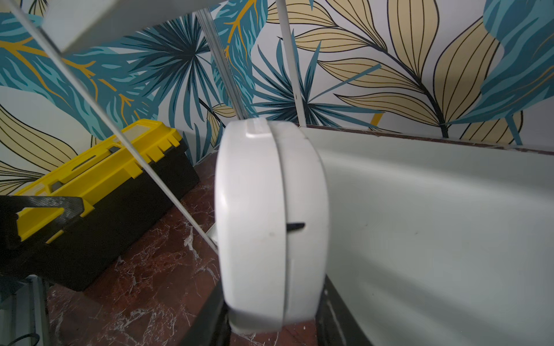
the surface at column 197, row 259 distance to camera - 37.8 cm
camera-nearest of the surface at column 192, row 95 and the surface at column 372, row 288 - the surface at column 372, row 288
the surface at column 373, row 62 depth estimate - 45.1 cm
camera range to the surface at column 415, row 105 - 45.1 cm
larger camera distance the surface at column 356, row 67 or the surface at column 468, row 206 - the surface at column 356, row 67
